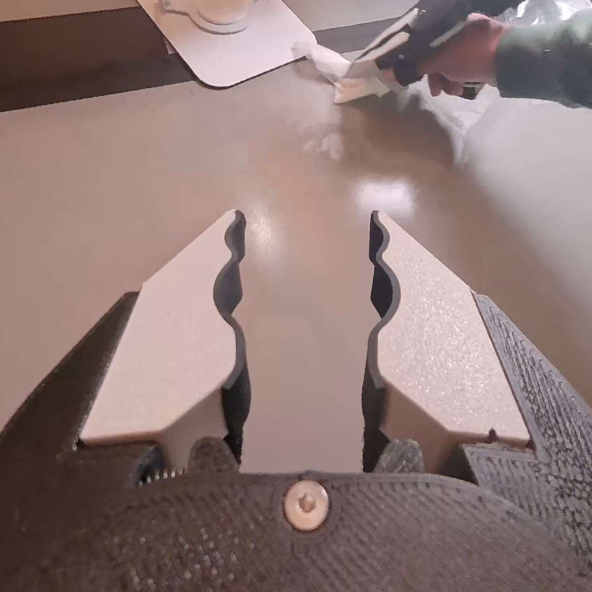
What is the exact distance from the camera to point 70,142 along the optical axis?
37.4 centimetres

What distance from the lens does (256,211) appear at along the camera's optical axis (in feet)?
1.231

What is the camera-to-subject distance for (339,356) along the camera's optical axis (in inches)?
13.50

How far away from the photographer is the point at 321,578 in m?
0.048

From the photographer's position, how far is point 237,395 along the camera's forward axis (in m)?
0.077

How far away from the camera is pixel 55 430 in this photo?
6.7cm

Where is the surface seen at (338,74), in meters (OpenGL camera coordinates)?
(0.053, 0.277, -0.428)

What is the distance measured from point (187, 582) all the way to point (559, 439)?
59 millimetres

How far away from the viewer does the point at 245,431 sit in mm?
319

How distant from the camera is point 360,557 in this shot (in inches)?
1.96

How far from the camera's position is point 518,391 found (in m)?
0.071

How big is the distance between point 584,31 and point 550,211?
19.0cm

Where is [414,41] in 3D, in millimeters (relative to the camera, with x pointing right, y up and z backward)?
(119, 257, -339)

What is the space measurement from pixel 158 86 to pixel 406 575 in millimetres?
482

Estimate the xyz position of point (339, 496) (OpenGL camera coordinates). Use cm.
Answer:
(0.6, -2.7, -5.5)

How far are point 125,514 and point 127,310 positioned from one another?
47 millimetres
